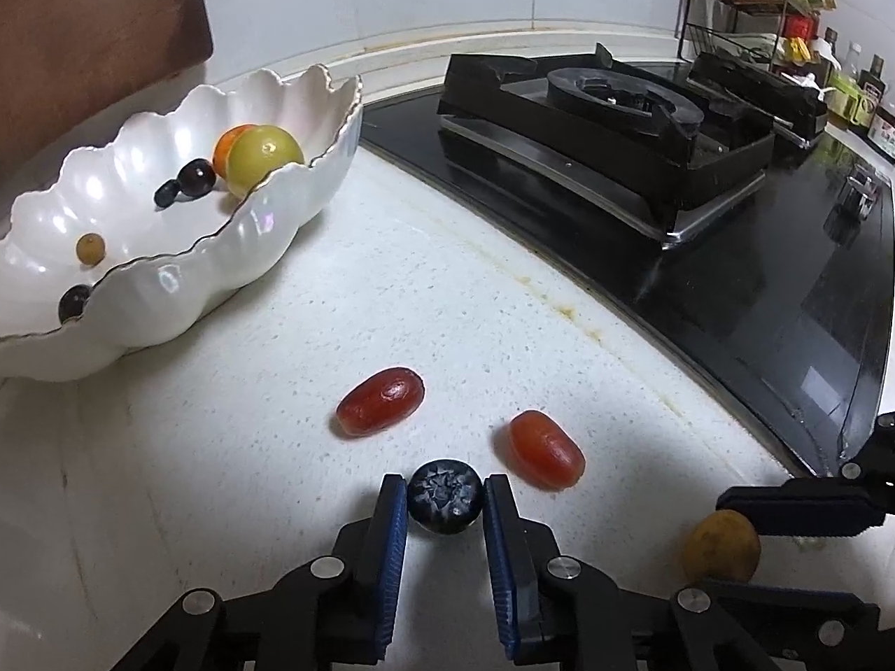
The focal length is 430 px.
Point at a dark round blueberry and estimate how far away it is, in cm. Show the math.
Pixel: (447, 490)
Edges: (445, 459), (445, 533)
Size in the image = 533 - 459 = 74 px
Physical size ≈ 2.1 cm
Depth = focal length · physical size / size in the image = 430 · 2.1 / 74 = 12.2 cm
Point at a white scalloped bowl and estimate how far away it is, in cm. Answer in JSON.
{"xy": [175, 263], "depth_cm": 11.9}
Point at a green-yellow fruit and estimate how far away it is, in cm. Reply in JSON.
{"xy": [260, 150], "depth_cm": 19.7}
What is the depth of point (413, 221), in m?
0.224
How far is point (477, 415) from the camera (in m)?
0.154
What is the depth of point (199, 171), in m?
0.235
